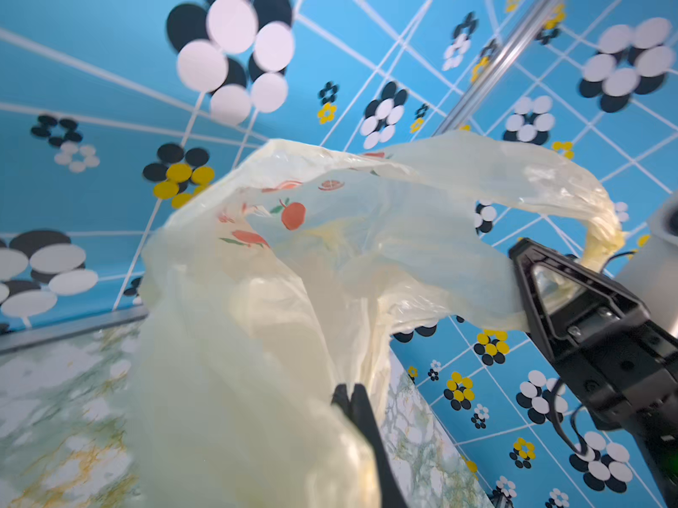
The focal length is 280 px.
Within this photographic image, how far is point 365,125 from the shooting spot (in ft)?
1.801

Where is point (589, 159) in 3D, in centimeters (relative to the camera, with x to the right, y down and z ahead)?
(51.1, -18.0, 55.2)

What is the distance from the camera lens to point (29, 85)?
10.37 inches

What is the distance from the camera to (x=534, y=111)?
59.7cm

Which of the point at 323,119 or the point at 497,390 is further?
the point at 497,390

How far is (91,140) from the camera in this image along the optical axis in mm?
326

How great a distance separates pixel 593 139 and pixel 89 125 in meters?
0.820

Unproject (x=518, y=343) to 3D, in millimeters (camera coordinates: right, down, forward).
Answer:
(436, 201, 690)

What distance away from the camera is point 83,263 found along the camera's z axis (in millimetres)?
445

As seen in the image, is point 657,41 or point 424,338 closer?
point 657,41

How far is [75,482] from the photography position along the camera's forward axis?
1.266 ft

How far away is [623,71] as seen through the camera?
1.622 feet

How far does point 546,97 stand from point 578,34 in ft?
0.377

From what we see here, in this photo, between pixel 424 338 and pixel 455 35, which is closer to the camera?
pixel 455 35

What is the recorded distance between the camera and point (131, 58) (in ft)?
0.936

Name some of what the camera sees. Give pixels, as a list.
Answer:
- cream film (276,263)

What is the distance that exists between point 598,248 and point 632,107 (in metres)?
0.521

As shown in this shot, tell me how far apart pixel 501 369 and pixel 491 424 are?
0.143 metres
